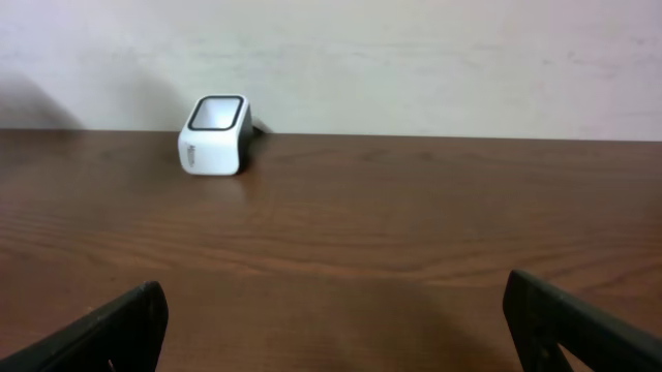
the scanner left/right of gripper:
Left
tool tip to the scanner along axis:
0.375 m
